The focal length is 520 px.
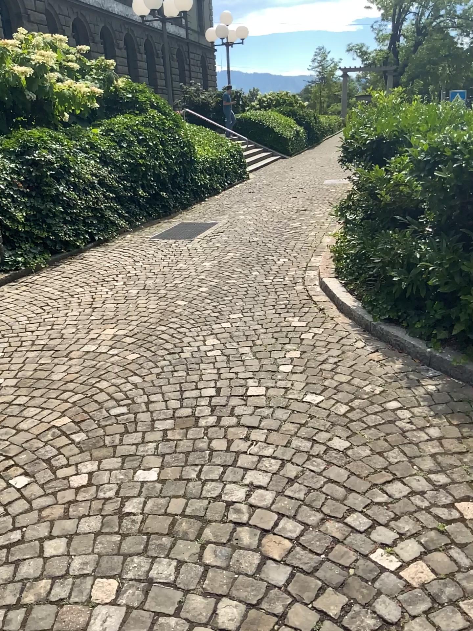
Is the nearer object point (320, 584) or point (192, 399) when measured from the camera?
point (320, 584)

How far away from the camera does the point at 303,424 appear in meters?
2.60

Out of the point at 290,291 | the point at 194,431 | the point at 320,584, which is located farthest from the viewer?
the point at 290,291

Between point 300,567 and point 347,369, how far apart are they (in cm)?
155

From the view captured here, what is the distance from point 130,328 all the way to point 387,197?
6.98 ft

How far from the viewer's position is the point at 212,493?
7.00 ft

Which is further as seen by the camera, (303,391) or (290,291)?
(290,291)

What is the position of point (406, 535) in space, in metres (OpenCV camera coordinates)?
(0.61, 0.81, 1.87)

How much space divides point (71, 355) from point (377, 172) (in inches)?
97.2

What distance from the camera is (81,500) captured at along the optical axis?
7.04 ft

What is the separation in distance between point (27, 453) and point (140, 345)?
1312 mm

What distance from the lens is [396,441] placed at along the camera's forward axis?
7.96 ft

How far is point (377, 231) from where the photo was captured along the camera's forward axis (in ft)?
13.2

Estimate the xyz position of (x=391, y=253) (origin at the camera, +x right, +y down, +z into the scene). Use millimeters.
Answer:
(1073, -375, 3598)

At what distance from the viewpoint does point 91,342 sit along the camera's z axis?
3764mm

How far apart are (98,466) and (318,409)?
112cm

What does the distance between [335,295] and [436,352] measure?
1300 millimetres

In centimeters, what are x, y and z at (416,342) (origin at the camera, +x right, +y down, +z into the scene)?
(114, 21, 330)

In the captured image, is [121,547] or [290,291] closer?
[121,547]

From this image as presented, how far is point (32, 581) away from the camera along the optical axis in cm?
176

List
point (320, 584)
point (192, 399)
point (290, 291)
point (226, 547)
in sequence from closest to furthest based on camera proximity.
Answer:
point (320, 584) < point (226, 547) < point (192, 399) < point (290, 291)

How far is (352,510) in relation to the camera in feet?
6.57

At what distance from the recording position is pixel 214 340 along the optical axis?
3.69 meters
